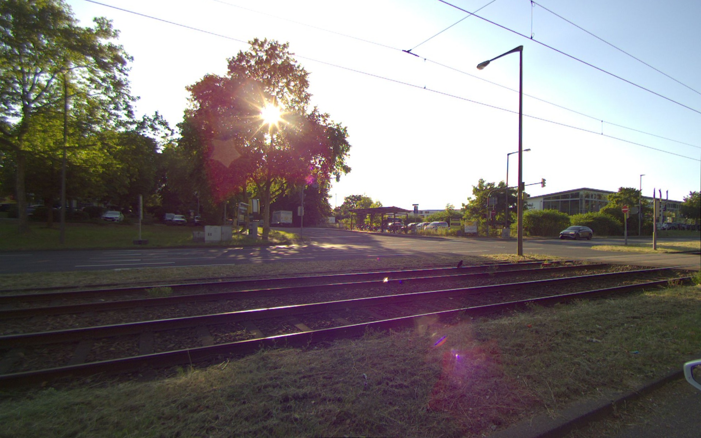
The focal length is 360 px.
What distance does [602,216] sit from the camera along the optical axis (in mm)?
58386

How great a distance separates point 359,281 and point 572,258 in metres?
11.9

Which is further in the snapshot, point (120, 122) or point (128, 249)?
point (120, 122)

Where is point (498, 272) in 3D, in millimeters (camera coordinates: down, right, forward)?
(1571, 4690, 11592)

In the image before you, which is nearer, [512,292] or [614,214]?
[512,292]

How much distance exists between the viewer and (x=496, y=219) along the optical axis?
5677cm

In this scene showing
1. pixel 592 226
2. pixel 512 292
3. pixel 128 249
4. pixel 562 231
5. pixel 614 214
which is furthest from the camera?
pixel 614 214

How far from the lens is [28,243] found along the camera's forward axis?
68.7 feet

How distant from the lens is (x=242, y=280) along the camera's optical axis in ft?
29.9

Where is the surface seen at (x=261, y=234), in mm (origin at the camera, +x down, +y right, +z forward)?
(1210, -8756, 34287)

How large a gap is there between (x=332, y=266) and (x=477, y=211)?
39.8 metres

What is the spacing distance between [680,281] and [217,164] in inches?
1093

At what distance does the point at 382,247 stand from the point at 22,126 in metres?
24.3

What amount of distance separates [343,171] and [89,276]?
4143 centimetres

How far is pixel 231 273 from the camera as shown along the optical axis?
9.80 m

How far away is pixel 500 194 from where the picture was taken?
45.2m

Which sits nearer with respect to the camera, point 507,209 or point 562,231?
point 562,231

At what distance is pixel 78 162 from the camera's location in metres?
27.9

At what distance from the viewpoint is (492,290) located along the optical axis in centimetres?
854

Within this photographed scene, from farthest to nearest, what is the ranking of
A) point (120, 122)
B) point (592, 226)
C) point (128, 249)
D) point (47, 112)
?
point (592, 226)
point (120, 122)
point (47, 112)
point (128, 249)

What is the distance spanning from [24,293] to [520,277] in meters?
11.8

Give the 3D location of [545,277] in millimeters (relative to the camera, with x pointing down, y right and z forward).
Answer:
(1482, 5287, 9887)

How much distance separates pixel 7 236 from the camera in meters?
22.4
